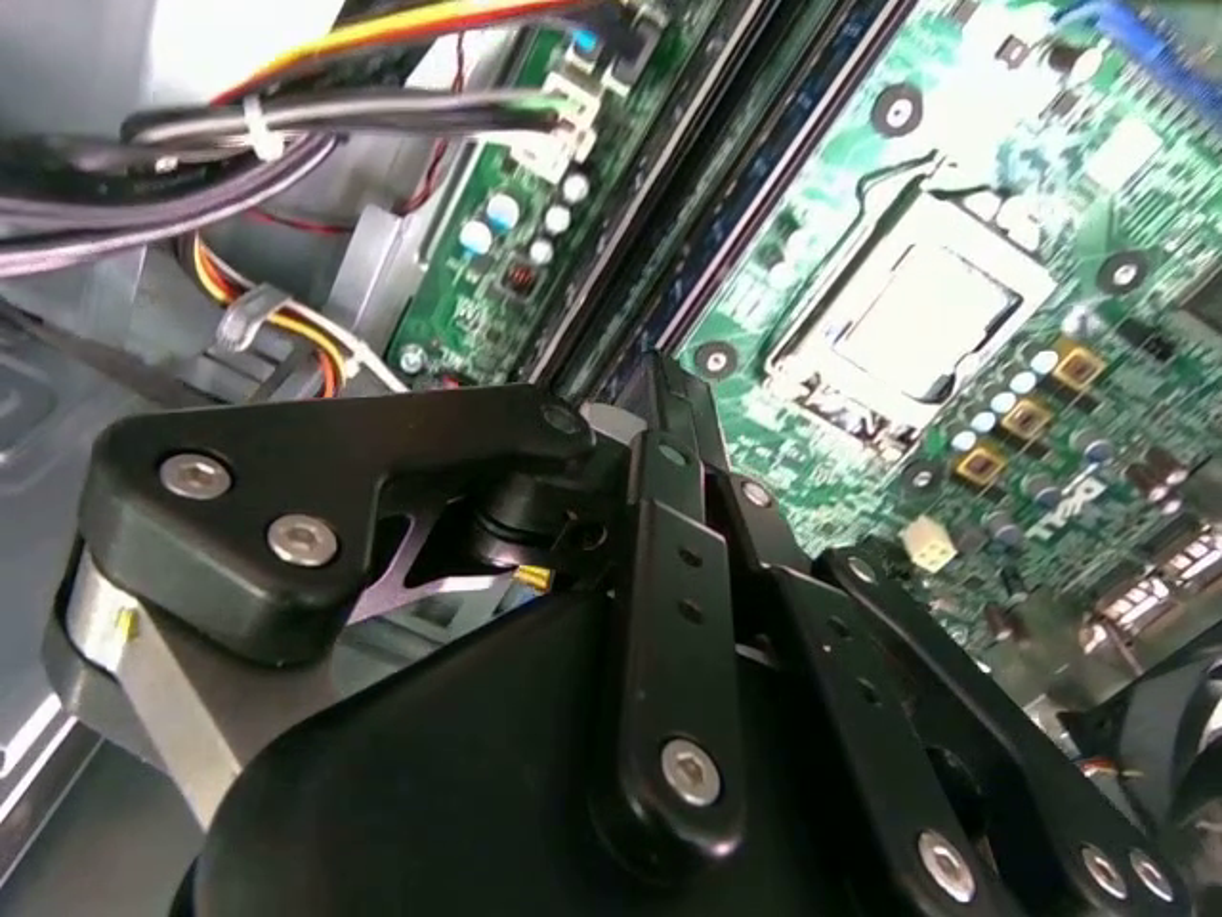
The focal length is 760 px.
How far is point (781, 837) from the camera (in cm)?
6.9
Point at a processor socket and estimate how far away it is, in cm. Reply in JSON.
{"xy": [927, 287], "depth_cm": 19.2}
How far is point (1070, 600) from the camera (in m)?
0.252
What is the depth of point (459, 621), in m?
0.286
